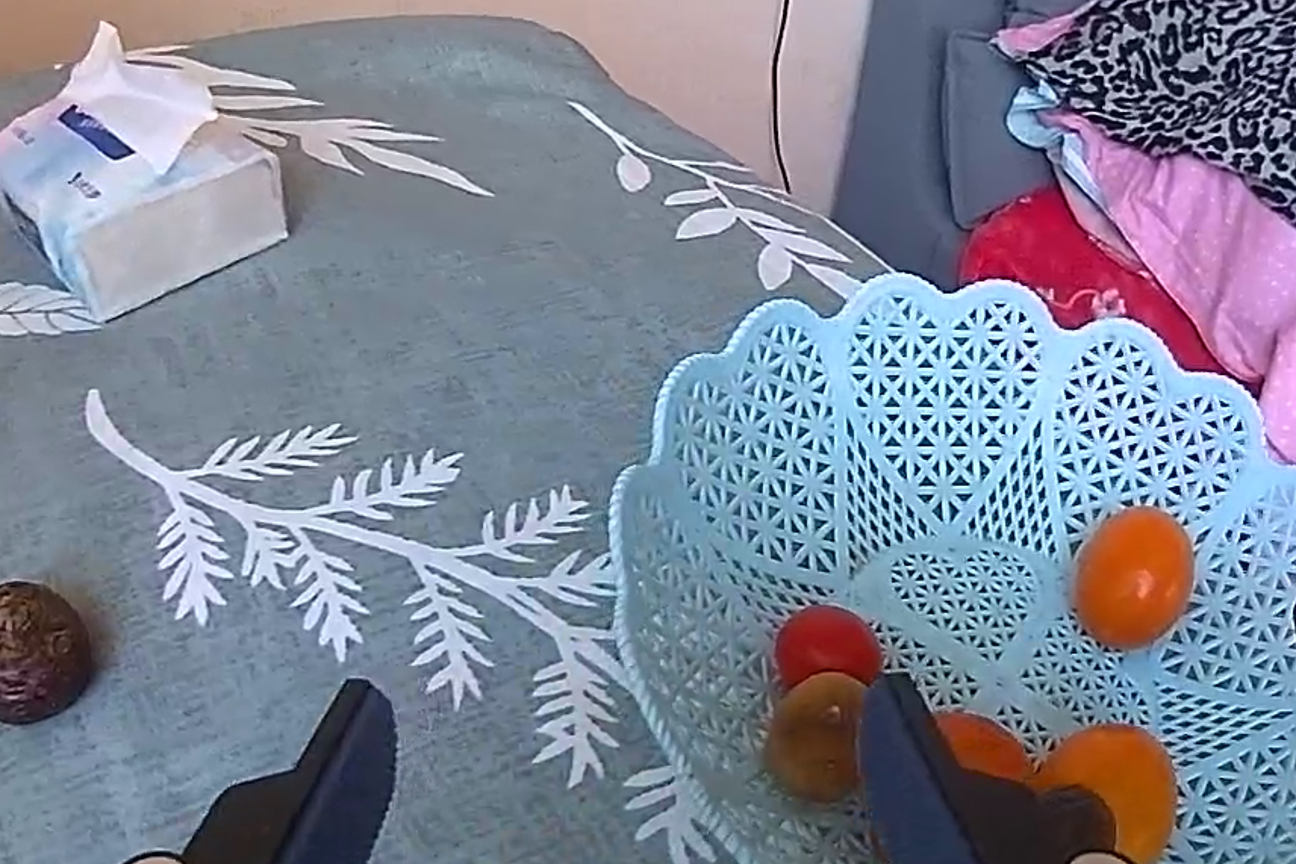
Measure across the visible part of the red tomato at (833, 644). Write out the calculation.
True span ≈ 2.5 cm
Endpoints: (774, 650), (878, 641)
Span in the image = √((878 − 774)² + (650 − 641)²) = 104 px
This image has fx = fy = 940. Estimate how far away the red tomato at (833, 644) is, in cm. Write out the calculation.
Depth = focal length × true span ÷ span in the image = 940 × 2.5 ÷ 104 = 22.6 cm
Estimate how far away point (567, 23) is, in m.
1.203
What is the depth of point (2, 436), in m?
0.258
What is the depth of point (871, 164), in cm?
156.2
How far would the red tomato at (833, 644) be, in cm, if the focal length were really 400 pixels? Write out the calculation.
Depth = focal length × true span ÷ span in the image = 400 × 2.5 ÷ 104 = 9.6 cm
